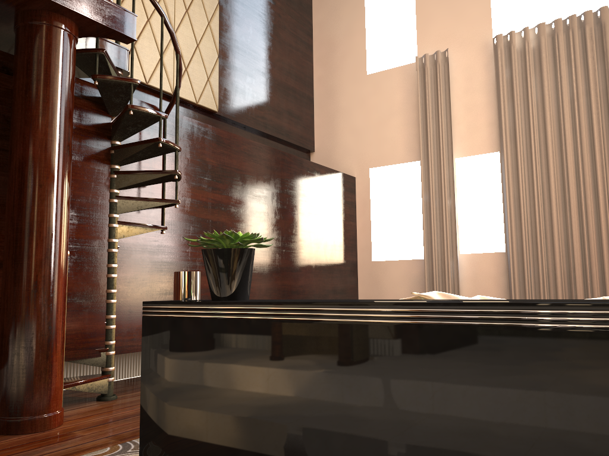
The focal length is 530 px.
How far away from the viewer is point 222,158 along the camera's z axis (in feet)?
14.7

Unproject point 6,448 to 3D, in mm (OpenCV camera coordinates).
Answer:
(-1335, 989, 2361)

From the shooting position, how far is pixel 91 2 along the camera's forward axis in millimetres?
2949

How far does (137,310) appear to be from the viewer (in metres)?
3.64

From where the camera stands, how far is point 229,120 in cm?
556

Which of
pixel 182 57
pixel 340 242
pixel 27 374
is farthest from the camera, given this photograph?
pixel 340 242

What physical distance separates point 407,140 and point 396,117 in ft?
1.07

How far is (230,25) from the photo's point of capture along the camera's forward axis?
5.64m

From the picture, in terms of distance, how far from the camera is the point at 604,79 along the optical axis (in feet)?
16.5

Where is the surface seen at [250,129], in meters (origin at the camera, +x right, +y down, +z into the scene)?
(-0.61, -1.10, 5.88)

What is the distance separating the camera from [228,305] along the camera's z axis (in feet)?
4.50

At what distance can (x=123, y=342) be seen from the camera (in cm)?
353

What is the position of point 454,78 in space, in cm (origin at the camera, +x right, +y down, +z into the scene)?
(168, -168, 593)

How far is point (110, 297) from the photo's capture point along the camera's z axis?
11.3 ft

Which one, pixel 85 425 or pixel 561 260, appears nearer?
pixel 85 425

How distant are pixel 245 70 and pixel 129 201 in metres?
2.77

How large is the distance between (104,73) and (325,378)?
2.93 metres

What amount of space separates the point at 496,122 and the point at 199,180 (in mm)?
3286

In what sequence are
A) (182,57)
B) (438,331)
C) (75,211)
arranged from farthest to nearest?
1. (182,57)
2. (75,211)
3. (438,331)

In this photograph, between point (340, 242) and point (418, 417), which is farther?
point (340, 242)

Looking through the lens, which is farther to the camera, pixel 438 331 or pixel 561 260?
pixel 561 260

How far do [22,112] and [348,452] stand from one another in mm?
2521

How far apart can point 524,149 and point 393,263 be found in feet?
6.15
